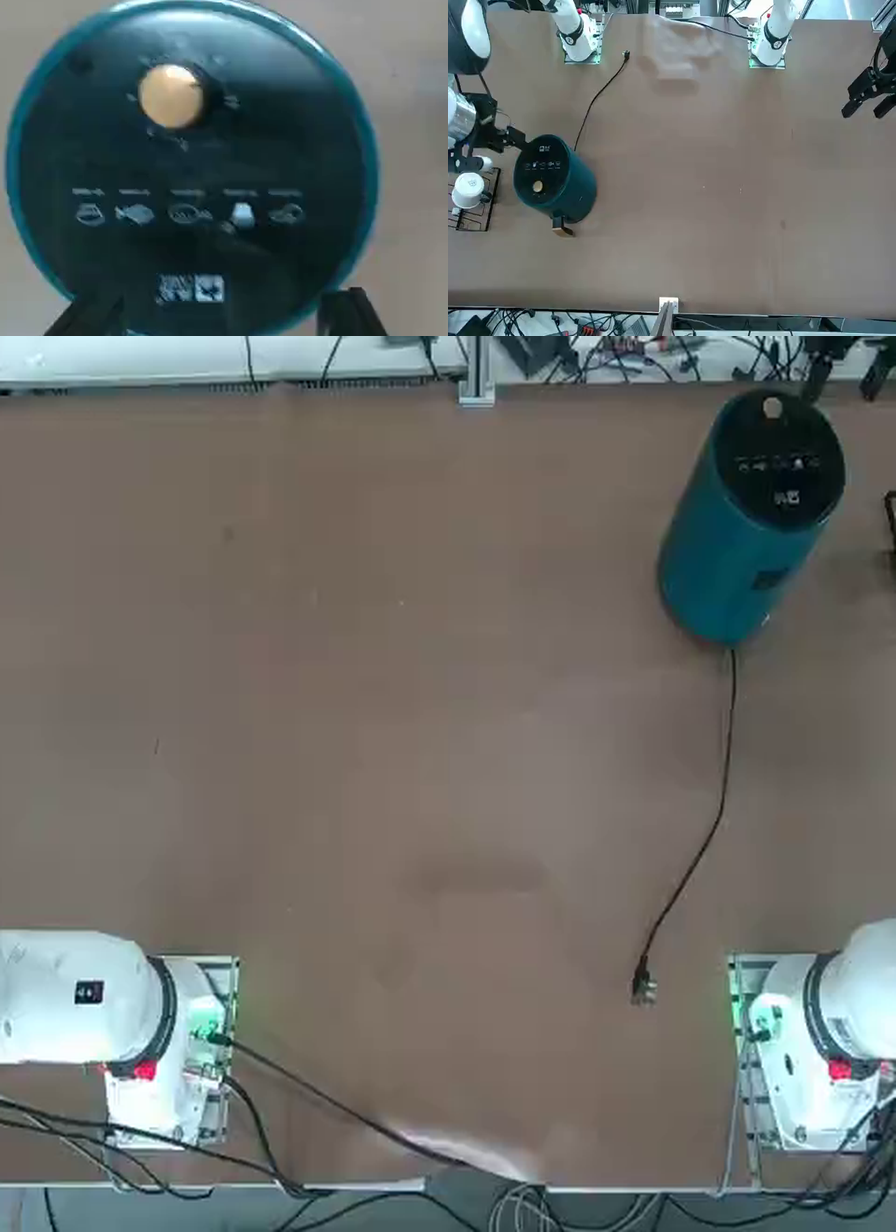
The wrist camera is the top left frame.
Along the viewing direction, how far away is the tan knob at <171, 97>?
21.9 cm
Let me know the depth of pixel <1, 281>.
58.7 cm
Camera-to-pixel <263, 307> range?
26.7 cm
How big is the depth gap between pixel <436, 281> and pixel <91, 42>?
29.9 cm
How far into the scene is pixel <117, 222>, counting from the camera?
26.0 cm
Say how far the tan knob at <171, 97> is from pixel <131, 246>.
9.5 cm
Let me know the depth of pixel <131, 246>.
26.3 cm
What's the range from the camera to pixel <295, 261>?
25.8 cm
